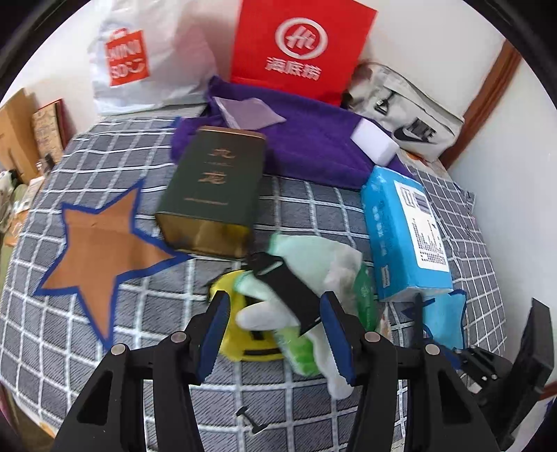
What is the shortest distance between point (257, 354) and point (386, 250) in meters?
0.165

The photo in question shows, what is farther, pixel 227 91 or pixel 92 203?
pixel 227 91

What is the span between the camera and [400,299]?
0.205m

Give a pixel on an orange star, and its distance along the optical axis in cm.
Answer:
(101, 250), 16.5 cm

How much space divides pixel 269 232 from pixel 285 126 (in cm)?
20.6

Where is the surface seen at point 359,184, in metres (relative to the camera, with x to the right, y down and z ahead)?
(0.115, -0.078, 0.267)

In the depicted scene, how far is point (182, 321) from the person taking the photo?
0.159 metres

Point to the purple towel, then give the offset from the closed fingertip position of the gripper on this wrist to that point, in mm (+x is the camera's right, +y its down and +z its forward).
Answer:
(313,139), offset (64, -201, 186)

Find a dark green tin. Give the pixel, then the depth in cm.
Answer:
[212, 188], 15.5 cm

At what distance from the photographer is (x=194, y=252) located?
7.52 inches

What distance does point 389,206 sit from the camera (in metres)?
0.208

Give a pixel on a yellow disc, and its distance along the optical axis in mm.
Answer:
[244, 348], 136 mm

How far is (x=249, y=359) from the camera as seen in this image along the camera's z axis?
0.138 metres

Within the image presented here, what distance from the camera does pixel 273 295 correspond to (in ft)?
0.463

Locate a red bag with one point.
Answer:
(299,45)

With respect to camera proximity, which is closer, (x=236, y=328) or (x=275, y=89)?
(x=236, y=328)

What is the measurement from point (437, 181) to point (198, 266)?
0.536 meters

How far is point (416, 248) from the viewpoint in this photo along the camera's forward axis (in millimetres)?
182

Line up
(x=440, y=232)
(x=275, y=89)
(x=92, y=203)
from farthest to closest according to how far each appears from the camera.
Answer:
(x=275, y=89) > (x=440, y=232) > (x=92, y=203)

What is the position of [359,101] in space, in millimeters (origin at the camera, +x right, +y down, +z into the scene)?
(183, -303, 364)

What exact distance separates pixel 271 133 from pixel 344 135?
145 millimetres

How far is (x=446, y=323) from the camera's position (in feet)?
0.685

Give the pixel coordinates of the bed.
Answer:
(87,362)
